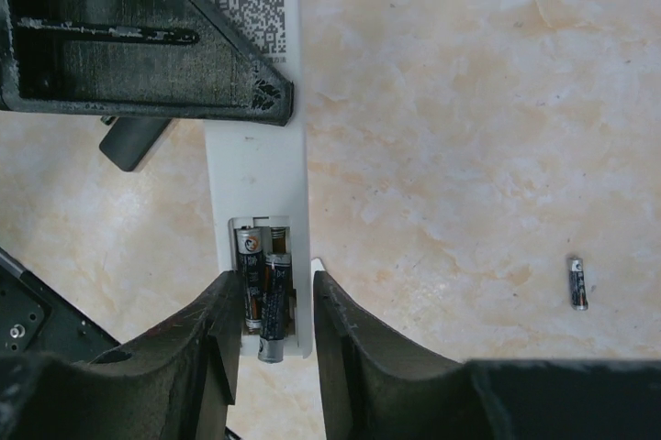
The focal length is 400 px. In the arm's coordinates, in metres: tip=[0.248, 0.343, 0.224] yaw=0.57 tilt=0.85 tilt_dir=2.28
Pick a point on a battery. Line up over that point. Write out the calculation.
Battery: pixel (249, 234)
Spot straight below the gripper: (276, 276)
Gap right in the image ≈ -0.009 m
Gap up in the image ≈ 0.017 m
Image right, in the arm's axes = (cos(yaw), sin(yaw)) = (cos(0.57), sin(0.57)) = (0.842, 0.540)
Image up, in the arm's axes = (-sin(yaw), cos(yaw)) = (-0.540, 0.842)
Move = gap right * image right + gap up * image up = -0.009 * (0.842, 0.540) + 0.017 * (-0.540, 0.842) = (-0.017, 0.009) m
Goal = tip + move = (0.248, 0.343) + (-0.017, 0.009) = (0.231, 0.352) m
Length of the move = sqrt((-0.017)^2 + 0.009^2) = 0.019 m
Lined up already (within 0.02 m)? 0.019 < 0.02, so yes
